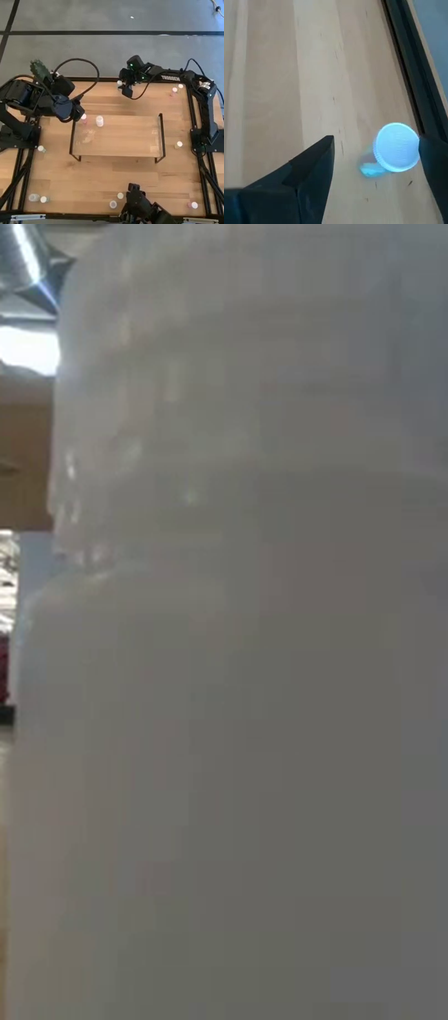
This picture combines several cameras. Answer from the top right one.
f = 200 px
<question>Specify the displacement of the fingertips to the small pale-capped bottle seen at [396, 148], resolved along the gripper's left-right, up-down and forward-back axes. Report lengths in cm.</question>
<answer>right 0.8 / down 0.1 / back 0.0</answer>
